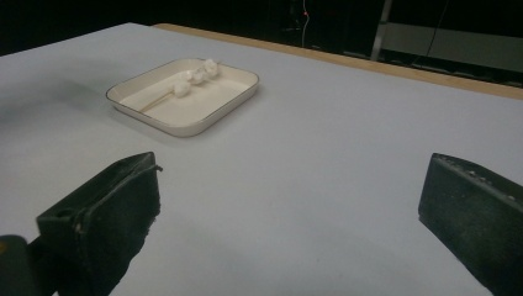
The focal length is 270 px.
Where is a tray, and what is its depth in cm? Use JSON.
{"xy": [185, 128], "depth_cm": 26.5}
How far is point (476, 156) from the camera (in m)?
0.251
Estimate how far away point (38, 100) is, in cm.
34.5
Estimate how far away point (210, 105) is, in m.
0.327
